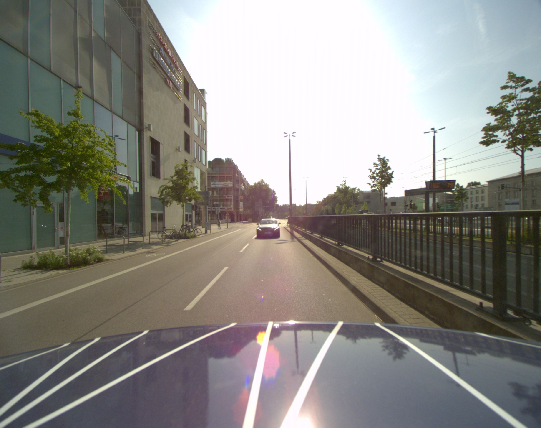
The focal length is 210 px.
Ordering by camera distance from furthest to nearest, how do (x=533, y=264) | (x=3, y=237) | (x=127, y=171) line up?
1. (x=127, y=171)
2. (x=3, y=237)
3. (x=533, y=264)

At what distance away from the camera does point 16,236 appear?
917 centimetres

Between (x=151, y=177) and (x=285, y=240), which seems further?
(x=151, y=177)

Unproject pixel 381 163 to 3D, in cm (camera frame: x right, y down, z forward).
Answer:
(949, -430, 1770)

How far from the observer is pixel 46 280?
6.18m

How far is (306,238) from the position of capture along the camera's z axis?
1239 centimetres

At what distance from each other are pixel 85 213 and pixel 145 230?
5.57 m

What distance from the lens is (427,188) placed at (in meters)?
14.0

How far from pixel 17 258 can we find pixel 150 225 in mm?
9603

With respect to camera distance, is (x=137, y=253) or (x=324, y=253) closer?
(x=324, y=253)

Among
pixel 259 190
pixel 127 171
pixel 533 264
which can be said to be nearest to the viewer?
pixel 533 264

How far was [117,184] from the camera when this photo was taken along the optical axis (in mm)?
9084

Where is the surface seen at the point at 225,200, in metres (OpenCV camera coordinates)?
(-15.63, -4.53, 72.93)

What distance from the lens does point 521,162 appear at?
7560 mm

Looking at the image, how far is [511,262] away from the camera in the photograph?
21.9 ft

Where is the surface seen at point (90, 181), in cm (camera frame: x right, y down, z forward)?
(-713, -127, 826)

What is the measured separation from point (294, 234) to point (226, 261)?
967cm

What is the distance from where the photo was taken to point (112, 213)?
14556 millimetres

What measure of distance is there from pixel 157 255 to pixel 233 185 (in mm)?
62900

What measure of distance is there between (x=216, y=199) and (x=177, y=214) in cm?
5004

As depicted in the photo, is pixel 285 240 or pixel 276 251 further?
pixel 285 240

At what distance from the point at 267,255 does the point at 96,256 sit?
6.83m

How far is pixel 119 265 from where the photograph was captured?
8.18 m
